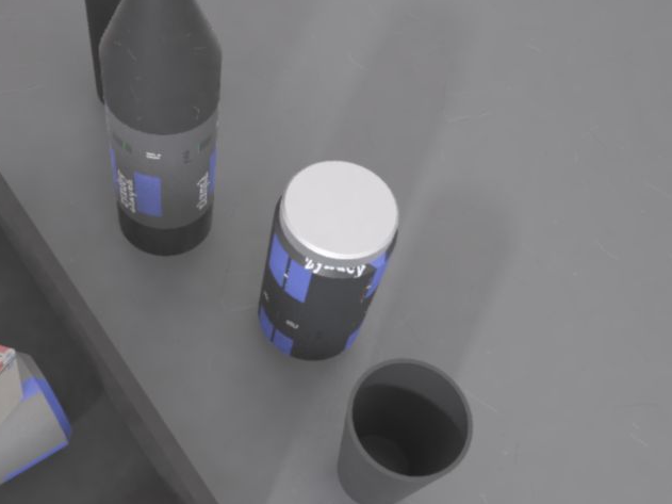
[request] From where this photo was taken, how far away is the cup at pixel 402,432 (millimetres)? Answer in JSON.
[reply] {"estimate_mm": 568}
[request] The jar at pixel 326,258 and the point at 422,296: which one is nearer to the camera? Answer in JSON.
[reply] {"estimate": "jar at pixel 326,258"}
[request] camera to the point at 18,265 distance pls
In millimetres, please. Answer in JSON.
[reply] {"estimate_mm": 609}
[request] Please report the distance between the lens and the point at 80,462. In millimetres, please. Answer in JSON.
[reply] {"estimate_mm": 540}
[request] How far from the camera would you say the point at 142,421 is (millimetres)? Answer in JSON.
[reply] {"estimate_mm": 494}
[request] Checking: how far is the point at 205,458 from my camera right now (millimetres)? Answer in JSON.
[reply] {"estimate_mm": 559}
